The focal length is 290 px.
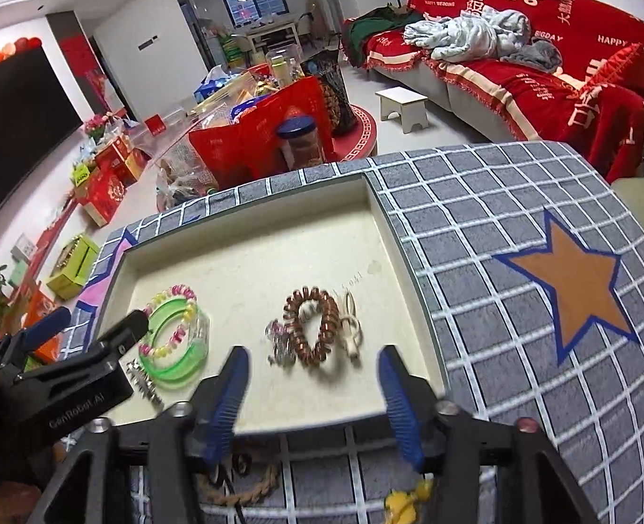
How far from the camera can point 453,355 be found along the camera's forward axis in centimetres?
17.5

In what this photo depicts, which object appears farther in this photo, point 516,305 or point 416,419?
point 516,305

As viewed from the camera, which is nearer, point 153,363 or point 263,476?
point 263,476

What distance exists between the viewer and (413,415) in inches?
2.83

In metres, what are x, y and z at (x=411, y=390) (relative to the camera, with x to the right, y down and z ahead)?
(0.029, 0.041, 0.083)

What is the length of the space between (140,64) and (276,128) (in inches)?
173.82

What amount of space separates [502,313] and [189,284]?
284 millimetres

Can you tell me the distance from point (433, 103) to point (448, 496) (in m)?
2.044

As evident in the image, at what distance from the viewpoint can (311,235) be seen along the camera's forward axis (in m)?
0.277

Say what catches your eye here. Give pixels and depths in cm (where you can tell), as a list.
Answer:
- orange star (575, 288)
- small crystal clip (278, 339): 19.9 cm
- cream clip (351, 330): 20.1 cm
- braided brown cord (244, 488)
- brown coil hair tie (316, 325)
- pink-yellow coil bracelet (173, 293)

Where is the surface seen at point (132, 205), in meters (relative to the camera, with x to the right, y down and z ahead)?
(-1.385, -0.440, 1.783)

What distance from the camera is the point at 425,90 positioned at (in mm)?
1374

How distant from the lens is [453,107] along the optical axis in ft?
3.988

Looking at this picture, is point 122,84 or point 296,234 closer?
point 296,234

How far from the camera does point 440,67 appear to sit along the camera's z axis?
3.555ft

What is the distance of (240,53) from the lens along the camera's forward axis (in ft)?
14.622

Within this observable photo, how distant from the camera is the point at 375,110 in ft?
5.802

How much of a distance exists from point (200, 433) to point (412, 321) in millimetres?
164
